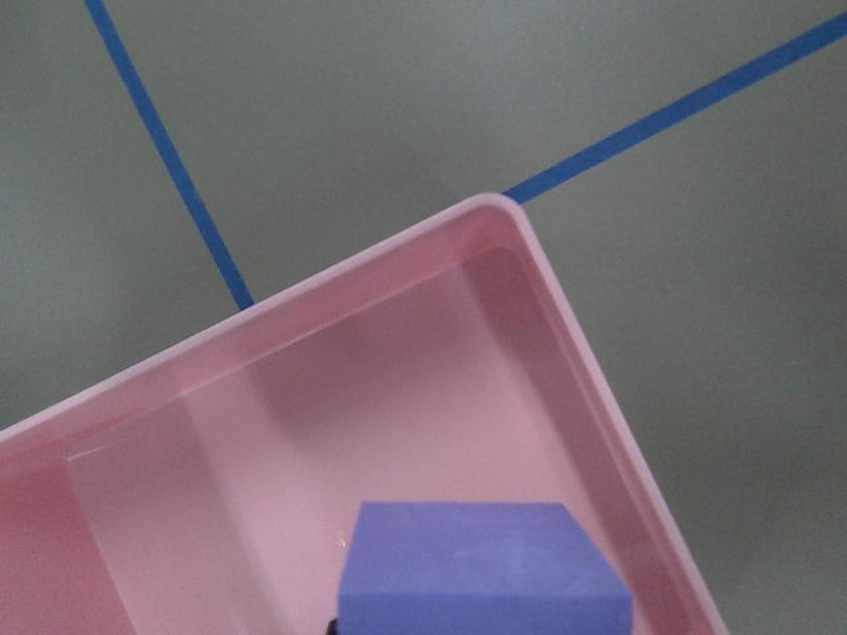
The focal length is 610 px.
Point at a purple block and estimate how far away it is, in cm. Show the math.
Pixel: (482, 568)
Edge pixels: (344, 568), (614, 568)
Apparent span = 614 - 344 = 270 px
Actual span ≈ 5.0 cm
Distance = focal length × actual span / apparent span = 610 × 5.0 / 270 = 11.3 cm
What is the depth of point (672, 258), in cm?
28.4
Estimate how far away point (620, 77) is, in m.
0.285
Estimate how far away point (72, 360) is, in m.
0.344
